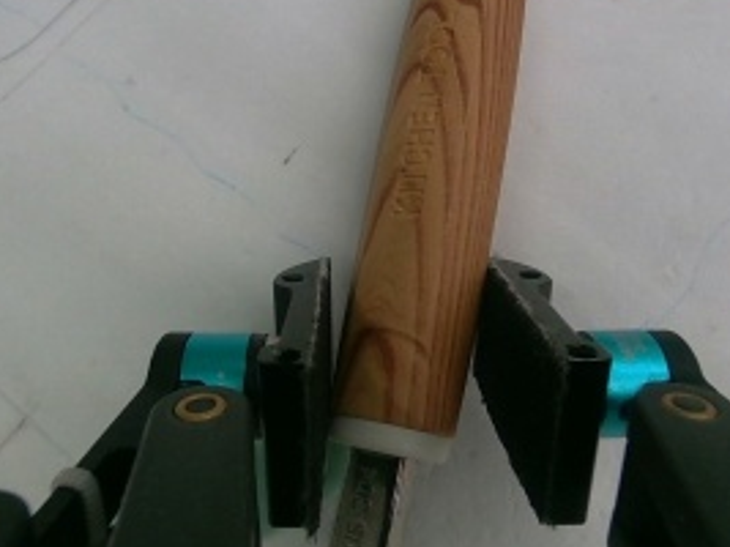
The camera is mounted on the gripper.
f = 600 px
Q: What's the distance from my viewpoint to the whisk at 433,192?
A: 0.094 m
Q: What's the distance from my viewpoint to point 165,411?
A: 0.066 m
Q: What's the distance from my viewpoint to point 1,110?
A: 0.122 m
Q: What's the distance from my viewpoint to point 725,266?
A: 0.114 m
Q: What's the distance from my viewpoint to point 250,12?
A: 0.125 m
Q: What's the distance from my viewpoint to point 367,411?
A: 0.087 m
